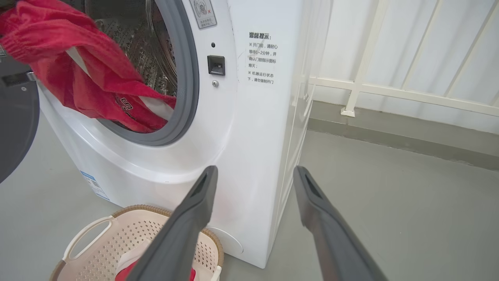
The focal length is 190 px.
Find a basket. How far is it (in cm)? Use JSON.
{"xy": [137, 221], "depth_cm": 44.8}
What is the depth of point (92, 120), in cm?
40.8
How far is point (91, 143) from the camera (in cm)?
43.1
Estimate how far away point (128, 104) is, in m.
0.316
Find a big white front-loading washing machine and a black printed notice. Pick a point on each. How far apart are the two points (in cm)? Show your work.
Big white front-loading washing machine: at (241, 57), depth ≈ 19.2 cm
Black printed notice: at (262, 49), depth ≈ 18.1 cm
Gap across the image ≈ 2.0 cm
Depth gap = 19.2 − 18.1 = 1.1 cm
Distance = √(gap across the image² + depth gap²) = √(2.0² + 1.1²) = 2.3 cm
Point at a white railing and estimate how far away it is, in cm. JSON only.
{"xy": [357, 86], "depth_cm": 88.6}
